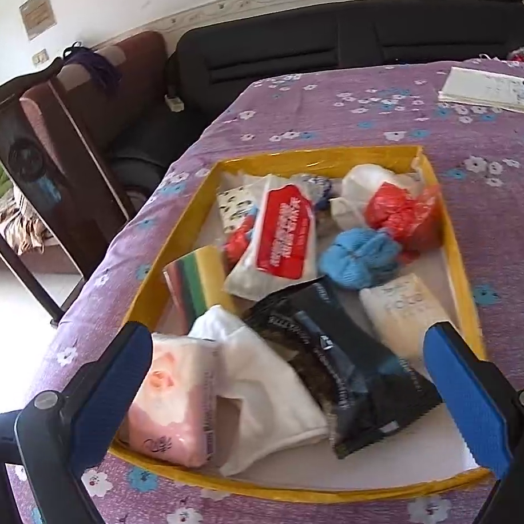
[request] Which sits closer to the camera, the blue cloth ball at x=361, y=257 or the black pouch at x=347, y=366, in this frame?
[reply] The black pouch.
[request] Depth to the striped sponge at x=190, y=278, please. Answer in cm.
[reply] 26.0 centimeters.
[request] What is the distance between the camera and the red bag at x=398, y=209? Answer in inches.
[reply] 10.9 inches.
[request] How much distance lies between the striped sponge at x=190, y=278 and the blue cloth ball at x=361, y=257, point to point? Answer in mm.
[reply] 128 millimeters.
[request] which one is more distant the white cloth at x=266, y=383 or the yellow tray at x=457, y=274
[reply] The yellow tray.
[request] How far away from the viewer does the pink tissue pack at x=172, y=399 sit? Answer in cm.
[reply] 17.4 centimeters.
